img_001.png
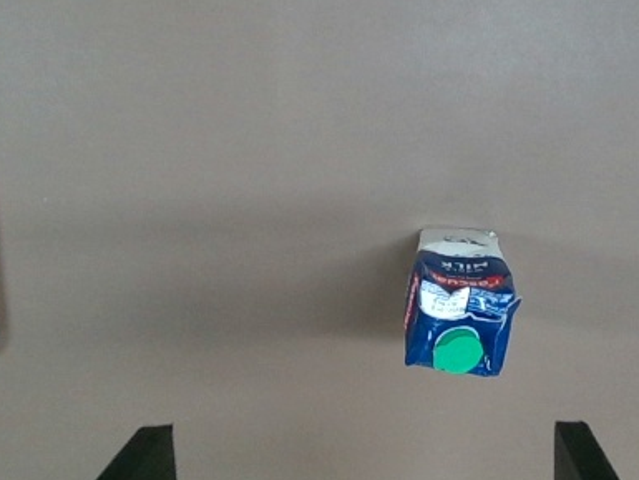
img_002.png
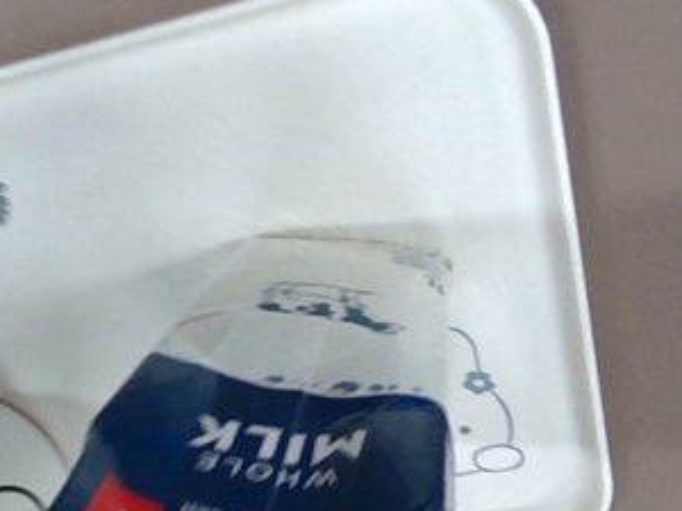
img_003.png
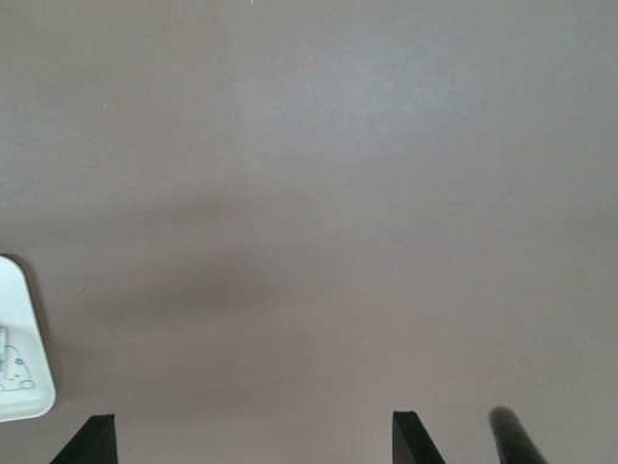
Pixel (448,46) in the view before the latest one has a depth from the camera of 27.1 cm.
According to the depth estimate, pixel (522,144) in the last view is 57.0 cm from the camera.
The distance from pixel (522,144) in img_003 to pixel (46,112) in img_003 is 55.9 cm.
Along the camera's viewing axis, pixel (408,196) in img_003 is 57.4 cm out.
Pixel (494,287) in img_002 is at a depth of 29.8 cm.
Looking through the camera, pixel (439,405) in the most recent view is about 63.0 cm away.
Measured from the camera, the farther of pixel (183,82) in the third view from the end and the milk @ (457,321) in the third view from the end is pixel (183,82) in the third view from the end.
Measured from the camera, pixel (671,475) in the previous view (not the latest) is 32.1 cm away.
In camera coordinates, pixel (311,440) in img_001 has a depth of 67.9 cm.
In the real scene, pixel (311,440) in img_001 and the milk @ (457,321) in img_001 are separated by 31.3 cm, point to point.
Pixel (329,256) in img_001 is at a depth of 63.6 cm.
